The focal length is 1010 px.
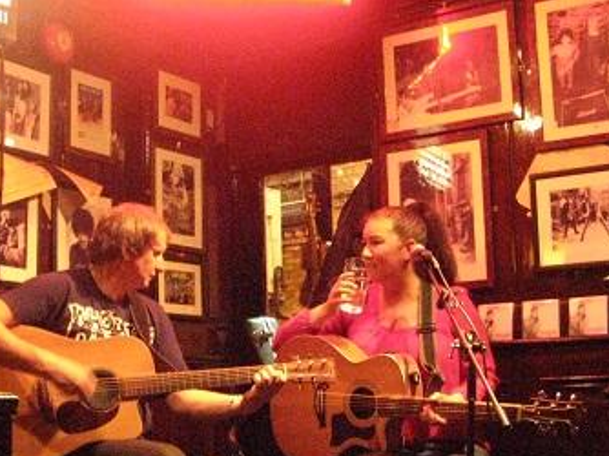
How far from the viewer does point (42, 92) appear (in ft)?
17.8

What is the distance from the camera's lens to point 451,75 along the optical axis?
6.06 metres

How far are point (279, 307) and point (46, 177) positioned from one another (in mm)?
2181

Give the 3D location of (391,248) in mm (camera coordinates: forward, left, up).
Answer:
(4540, -385, -94)

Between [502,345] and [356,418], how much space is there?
63.6 inches

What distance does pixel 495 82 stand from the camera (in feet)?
19.4

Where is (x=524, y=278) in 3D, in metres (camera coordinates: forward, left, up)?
(5.71, -1.23, -0.28)

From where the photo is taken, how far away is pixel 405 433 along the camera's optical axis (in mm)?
4068

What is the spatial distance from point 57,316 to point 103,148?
78.3 inches

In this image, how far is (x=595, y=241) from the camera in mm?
5522

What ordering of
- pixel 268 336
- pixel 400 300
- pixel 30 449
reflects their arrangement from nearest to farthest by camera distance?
1. pixel 30 449
2. pixel 400 300
3. pixel 268 336

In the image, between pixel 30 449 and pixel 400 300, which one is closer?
pixel 30 449

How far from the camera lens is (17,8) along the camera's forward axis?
5.25 m

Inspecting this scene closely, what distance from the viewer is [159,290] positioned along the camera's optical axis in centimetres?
605

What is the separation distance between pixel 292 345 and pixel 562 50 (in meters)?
2.52

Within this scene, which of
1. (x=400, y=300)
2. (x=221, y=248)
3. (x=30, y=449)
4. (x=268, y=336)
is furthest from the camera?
(x=221, y=248)

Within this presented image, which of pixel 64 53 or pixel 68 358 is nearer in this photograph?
pixel 68 358

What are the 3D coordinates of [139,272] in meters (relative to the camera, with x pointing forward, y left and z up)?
(4.28, 0.70, -0.19)

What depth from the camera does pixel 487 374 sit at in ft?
13.2

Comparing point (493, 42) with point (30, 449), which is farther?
point (493, 42)

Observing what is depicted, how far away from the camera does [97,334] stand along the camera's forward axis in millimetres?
4094

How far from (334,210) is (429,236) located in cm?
217

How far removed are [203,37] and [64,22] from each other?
1166mm
